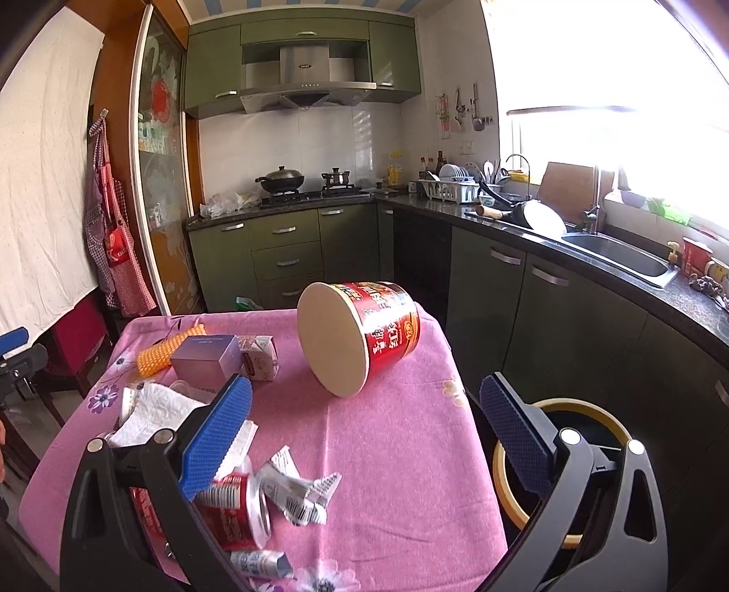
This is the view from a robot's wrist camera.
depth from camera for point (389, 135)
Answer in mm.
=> 2137 mm
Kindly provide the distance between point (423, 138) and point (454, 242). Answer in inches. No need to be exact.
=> 53 in
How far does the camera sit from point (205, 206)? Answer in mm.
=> 1715 mm
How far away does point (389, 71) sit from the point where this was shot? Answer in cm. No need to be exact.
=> 157 cm
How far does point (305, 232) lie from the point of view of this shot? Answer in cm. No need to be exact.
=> 177 cm
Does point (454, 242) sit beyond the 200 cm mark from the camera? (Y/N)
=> N
